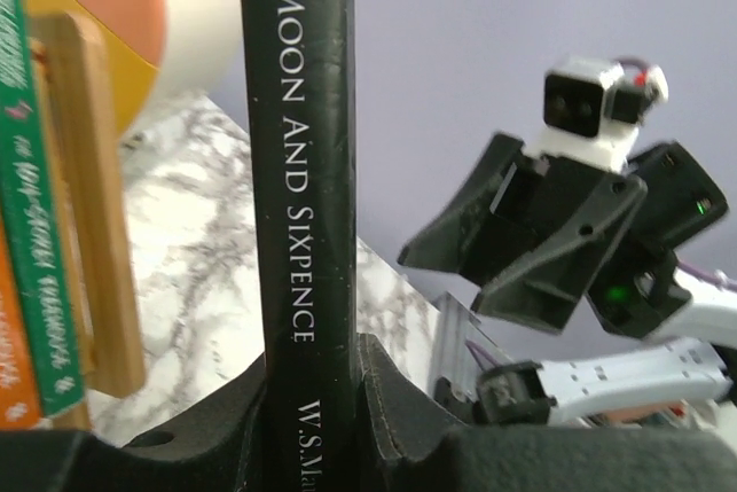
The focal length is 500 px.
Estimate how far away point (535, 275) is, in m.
0.277
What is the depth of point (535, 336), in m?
0.884
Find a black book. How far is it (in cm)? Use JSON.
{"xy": [298, 31], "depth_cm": 7.7}
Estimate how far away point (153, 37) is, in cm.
36.3
